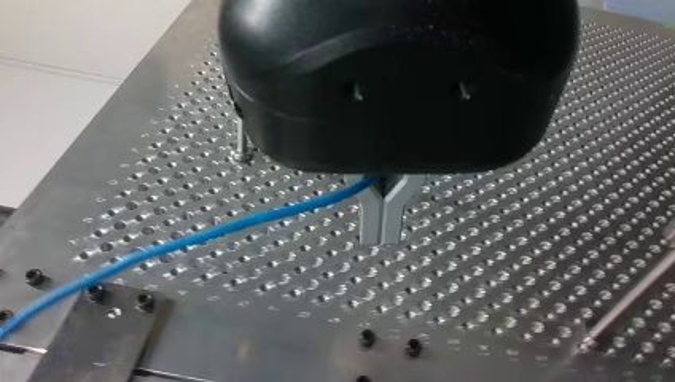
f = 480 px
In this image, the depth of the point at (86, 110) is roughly 143 centimeters.
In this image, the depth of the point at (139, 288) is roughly 31 centimeters.
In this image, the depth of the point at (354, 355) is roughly 30 centimeters.
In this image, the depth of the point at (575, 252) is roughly 40 centimeters.
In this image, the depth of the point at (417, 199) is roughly 41 centimeters.
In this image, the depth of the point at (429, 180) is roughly 43 centimeters.
